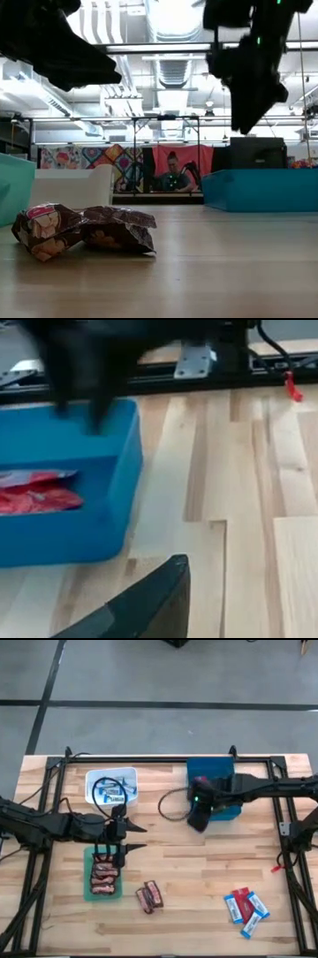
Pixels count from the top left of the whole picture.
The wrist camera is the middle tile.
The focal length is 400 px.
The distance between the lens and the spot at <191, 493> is 413 millimeters.
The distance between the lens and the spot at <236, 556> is 333 millimeters.
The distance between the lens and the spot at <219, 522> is 370 millimeters.
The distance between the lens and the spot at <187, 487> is 421 millimeters.
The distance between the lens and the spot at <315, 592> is 288 millimeters.
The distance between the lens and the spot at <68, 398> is 312 millimeters.
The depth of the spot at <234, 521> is 368 millimeters.
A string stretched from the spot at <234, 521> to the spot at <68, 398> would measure 177 millimeters.
